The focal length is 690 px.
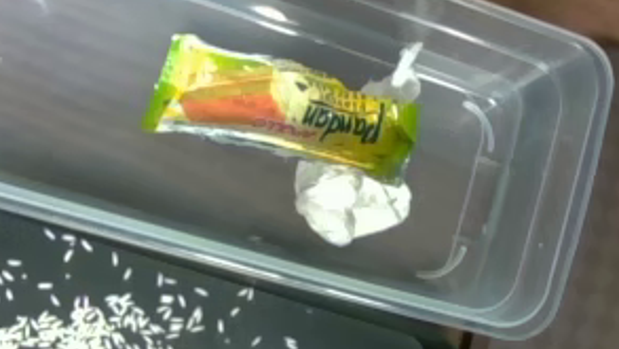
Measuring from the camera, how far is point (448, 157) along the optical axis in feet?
1.244

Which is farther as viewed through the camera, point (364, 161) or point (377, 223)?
point (377, 223)

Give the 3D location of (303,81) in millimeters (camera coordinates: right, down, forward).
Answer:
(-2, -45, 344)

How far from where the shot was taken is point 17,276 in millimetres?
363

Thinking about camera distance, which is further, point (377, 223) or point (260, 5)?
point (260, 5)

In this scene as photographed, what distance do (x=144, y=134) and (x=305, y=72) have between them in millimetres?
93

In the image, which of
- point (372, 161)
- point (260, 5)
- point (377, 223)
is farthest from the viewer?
point (260, 5)

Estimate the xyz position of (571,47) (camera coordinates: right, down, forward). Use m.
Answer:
(0.112, -0.054, 0.286)

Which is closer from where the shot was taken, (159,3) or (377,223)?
(377,223)

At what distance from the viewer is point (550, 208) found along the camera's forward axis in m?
0.291

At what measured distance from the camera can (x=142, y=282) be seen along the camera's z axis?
0.366m

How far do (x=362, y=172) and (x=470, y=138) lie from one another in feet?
0.285

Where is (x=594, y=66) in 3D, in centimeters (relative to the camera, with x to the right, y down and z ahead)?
(12.1, -4.6, 28.1)

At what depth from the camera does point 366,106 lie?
33.2 cm

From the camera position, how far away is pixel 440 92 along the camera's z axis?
1.255 feet

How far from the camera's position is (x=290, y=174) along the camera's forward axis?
374mm

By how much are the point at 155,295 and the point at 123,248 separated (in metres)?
0.029

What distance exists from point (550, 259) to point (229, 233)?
170 mm

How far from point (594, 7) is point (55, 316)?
13.61 inches

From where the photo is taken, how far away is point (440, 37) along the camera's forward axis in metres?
0.353

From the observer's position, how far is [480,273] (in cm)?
35.0

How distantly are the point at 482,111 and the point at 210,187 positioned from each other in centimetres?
15.6

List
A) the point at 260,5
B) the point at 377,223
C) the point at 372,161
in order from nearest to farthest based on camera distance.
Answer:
the point at 372,161, the point at 377,223, the point at 260,5
